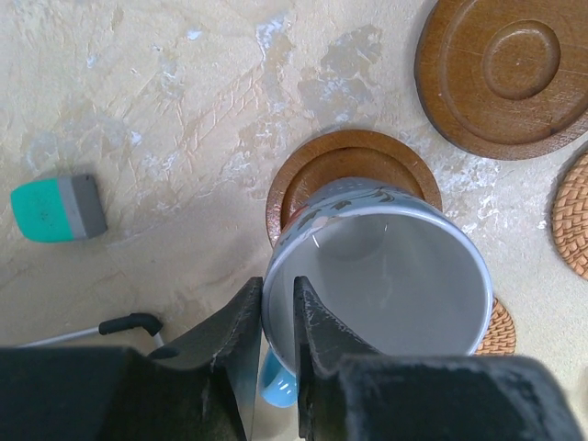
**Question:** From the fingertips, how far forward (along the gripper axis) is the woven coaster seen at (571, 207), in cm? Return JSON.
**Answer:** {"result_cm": 6.9}

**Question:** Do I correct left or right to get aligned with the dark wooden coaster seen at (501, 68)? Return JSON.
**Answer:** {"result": "right"}

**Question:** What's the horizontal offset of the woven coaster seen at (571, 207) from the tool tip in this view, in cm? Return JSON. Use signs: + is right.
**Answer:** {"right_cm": 17.3}

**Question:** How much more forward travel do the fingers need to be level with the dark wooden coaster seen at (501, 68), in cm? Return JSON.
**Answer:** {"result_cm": 11.6}

